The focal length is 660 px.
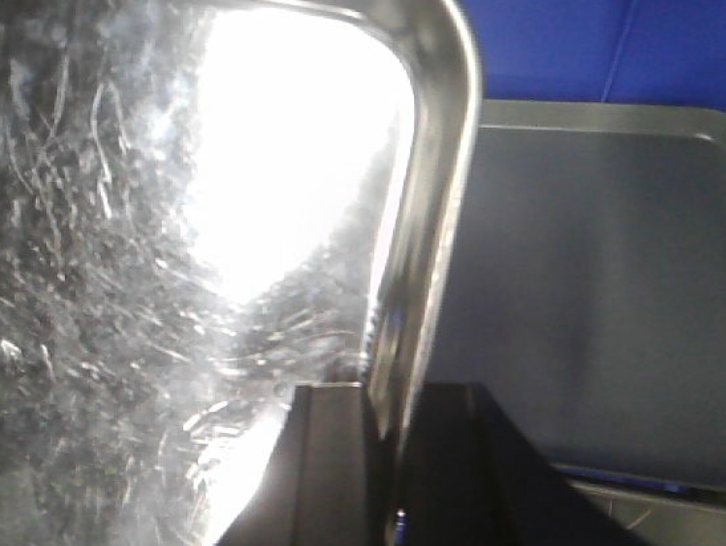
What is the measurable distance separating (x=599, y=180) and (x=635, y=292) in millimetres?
79

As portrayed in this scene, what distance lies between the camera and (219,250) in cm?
15.7

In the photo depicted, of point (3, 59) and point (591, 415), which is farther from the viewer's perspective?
point (591, 415)

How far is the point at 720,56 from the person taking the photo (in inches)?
14.39

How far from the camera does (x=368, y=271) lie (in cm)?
14.8

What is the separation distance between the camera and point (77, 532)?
0.160 m

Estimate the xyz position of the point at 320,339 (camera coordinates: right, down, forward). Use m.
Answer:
(-0.009, 0.015, 0.148)

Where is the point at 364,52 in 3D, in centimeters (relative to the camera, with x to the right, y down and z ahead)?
(0.0, -4.9, 14.5)

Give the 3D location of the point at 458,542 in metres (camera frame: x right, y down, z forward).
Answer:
(0.011, 0.032, 0.080)

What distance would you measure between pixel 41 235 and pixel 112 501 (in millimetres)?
66

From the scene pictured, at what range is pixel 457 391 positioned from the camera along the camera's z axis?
0.106 metres

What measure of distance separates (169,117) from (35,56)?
38mm

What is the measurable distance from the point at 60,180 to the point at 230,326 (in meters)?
0.057

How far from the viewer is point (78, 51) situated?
0.527ft

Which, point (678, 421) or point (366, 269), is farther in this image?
point (678, 421)

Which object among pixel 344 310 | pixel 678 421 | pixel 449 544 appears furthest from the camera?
pixel 678 421

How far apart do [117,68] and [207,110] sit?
2.5cm

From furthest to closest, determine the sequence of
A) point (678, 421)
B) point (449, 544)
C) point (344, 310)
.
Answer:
point (678, 421), point (344, 310), point (449, 544)

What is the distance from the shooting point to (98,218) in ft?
0.532

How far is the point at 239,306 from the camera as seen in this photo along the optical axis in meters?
0.155

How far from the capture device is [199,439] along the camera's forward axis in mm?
155
